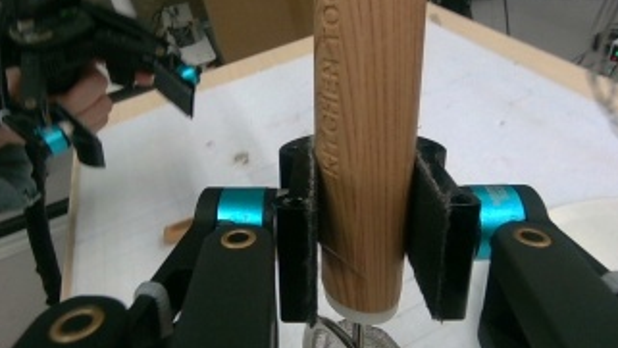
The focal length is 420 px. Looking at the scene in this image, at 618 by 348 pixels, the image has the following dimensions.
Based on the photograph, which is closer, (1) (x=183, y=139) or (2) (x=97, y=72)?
(2) (x=97, y=72)

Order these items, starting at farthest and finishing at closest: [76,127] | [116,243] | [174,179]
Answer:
1. [174,179]
2. [116,243]
3. [76,127]

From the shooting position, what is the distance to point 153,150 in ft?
1.56

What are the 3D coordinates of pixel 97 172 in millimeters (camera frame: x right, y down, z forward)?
(-234, -2, 466)

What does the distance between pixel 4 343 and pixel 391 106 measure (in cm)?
135.5

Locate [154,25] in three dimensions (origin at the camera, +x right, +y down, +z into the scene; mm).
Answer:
(-872, -841, 2341)

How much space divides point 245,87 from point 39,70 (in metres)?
0.31

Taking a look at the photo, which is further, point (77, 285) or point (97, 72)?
point (77, 285)

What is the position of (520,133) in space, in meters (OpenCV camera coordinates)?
(0.199, -0.038, 0.387)

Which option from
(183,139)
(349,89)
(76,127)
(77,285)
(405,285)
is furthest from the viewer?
(183,139)

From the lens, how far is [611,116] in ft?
1.25

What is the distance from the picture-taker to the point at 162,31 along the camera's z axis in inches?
87.63

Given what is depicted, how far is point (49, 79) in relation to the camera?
288 millimetres

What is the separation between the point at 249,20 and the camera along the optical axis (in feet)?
6.04

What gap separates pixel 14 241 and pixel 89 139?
1432 millimetres

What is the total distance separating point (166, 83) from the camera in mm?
286

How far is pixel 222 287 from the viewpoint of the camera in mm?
58

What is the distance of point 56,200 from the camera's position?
1.54 m

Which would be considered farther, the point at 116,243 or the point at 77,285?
the point at 116,243

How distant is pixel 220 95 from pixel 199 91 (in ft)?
0.20

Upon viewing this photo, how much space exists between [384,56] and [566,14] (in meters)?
2.33

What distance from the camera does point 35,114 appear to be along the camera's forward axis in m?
0.24

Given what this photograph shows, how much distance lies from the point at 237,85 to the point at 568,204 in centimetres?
41.1
